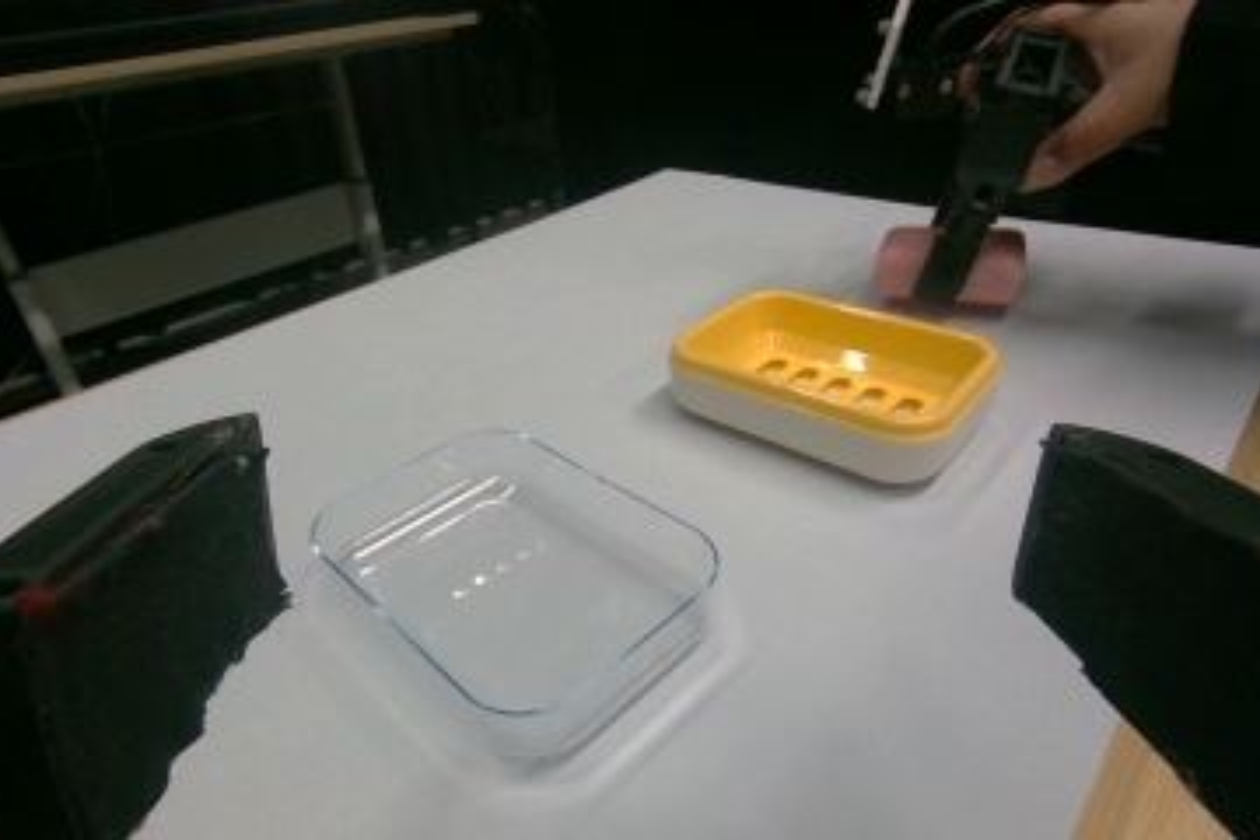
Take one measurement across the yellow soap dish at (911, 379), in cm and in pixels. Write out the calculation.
True size ≈ 13.0 cm
Edge pixels: (673, 347), (976, 419)
Size in the image = sqrt((976 - 673)^2 + (419 - 347)^2) = 311 px
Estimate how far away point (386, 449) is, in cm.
37.0
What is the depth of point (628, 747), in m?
0.221
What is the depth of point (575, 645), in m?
0.254
